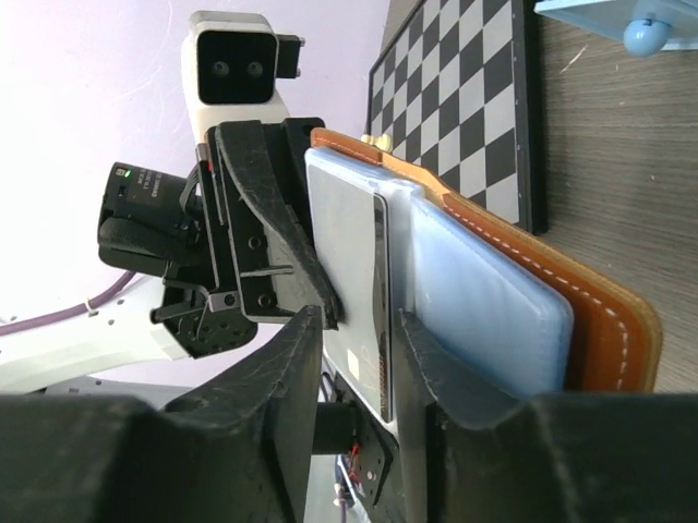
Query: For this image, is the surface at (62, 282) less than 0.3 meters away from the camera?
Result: No
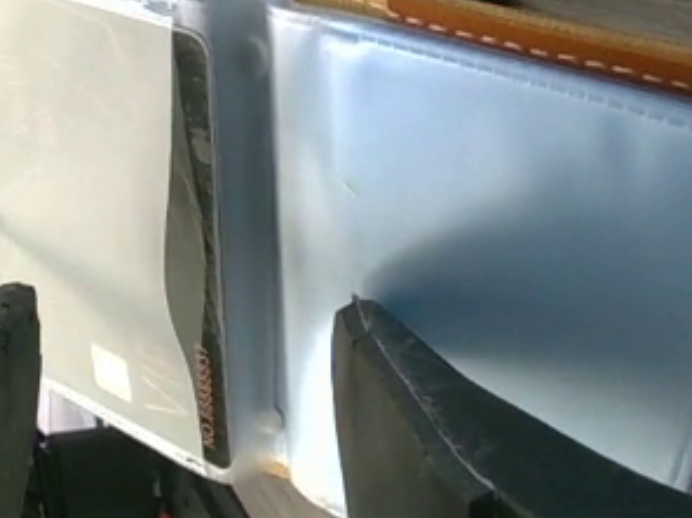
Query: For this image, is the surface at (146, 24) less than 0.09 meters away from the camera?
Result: No
